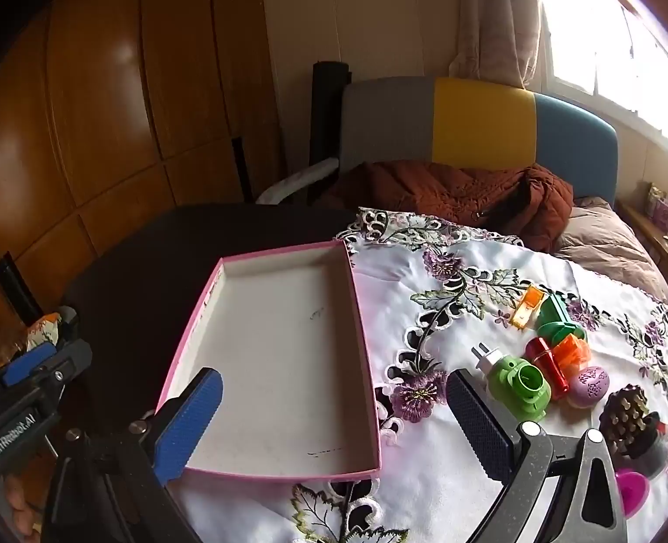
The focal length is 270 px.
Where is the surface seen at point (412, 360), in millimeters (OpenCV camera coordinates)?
(76, 86, 242)

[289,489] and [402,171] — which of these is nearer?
[289,489]

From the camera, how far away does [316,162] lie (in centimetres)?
115.4

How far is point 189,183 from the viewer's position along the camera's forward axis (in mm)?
956

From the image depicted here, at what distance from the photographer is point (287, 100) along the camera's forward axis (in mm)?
1265

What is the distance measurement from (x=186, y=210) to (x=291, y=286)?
1.926 ft

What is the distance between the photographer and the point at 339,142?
1.02m

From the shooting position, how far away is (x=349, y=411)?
0.20 m

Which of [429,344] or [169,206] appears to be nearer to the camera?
[429,344]

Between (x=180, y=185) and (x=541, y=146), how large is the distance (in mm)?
1339

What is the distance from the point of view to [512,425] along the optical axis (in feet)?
0.20

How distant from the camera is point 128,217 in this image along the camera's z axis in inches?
28.99

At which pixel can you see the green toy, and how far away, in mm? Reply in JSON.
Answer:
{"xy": [521, 389], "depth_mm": 157}

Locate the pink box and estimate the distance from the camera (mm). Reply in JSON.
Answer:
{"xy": [199, 310], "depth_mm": 292}

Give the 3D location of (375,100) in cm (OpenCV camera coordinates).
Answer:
(15.8, -66.4, 87.7)

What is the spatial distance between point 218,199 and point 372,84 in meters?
0.83

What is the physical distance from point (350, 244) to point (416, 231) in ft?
0.38

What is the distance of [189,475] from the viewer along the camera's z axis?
0.494ft

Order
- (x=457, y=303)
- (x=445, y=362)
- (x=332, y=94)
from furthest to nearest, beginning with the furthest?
(x=332, y=94), (x=457, y=303), (x=445, y=362)
